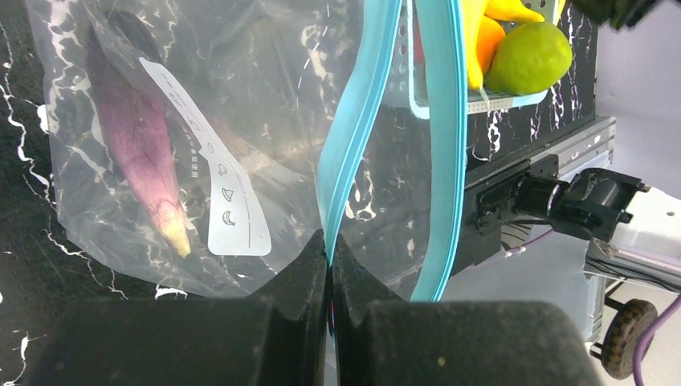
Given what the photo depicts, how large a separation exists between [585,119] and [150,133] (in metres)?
0.702

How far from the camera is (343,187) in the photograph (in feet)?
0.376

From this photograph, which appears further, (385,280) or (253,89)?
(385,280)

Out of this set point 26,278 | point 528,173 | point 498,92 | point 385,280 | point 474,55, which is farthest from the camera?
point 528,173

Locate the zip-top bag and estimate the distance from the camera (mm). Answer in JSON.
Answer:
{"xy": [266, 96], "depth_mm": 316}

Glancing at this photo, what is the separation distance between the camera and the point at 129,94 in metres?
0.262

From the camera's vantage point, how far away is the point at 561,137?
594 millimetres

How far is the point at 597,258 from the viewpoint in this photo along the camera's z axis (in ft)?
2.453

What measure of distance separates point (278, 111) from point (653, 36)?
654 mm

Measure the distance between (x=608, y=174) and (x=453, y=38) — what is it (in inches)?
18.18

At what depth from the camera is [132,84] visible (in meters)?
0.262

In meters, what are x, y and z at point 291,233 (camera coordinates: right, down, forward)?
(-0.044, 0.039, 0.362)

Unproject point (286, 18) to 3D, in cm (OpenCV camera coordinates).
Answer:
(-4.3, -15.9, 30.9)

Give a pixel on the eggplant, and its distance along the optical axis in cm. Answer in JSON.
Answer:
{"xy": [137, 145], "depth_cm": 27.2}

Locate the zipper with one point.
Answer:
(354, 121)

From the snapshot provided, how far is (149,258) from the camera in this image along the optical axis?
296mm

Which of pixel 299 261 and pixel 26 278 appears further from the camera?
pixel 26 278

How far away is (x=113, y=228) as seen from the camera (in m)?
0.277

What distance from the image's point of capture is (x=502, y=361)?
0.098 feet

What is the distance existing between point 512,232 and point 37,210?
0.603m
